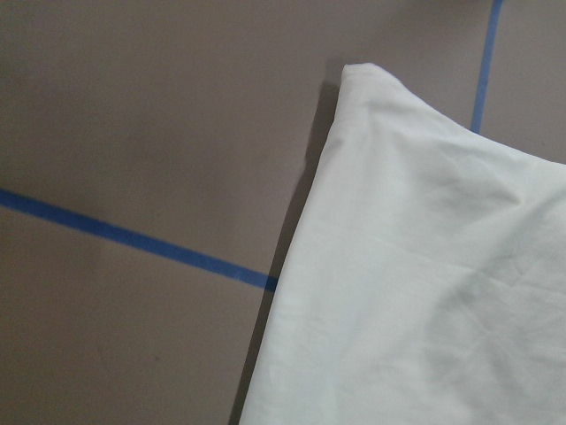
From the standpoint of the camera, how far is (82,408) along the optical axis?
237mm

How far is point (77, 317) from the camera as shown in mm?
244

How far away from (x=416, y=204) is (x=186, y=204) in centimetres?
17.9

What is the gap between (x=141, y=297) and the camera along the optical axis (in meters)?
0.257

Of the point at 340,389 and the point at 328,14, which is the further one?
the point at 328,14

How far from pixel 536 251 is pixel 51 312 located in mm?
374

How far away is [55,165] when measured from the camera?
0.255 metres

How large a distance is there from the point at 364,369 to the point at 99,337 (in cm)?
17.7

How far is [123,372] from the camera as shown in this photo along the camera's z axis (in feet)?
0.808

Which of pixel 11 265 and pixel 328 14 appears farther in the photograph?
pixel 328 14

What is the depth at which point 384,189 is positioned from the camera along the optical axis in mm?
320

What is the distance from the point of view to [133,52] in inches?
11.16

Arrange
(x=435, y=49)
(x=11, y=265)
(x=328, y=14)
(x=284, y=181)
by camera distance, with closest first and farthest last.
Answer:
(x=11, y=265) < (x=284, y=181) < (x=328, y=14) < (x=435, y=49)

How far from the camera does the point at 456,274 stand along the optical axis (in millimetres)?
326

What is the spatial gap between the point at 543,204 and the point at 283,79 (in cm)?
25.8

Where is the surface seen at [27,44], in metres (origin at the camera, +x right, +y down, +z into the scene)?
(-0.165, -0.110, 0.264)

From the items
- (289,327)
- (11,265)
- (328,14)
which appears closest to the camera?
(11,265)

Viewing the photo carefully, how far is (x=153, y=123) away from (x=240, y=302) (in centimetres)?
13.4

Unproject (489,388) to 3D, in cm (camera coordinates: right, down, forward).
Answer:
(15.9, 13.4, 31.7)

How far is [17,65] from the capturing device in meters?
0.260

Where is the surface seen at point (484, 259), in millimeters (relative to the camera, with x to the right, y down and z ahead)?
(164, 37, 336)

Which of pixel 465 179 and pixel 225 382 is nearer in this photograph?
pixel 225 382

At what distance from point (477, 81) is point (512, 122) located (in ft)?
0.167
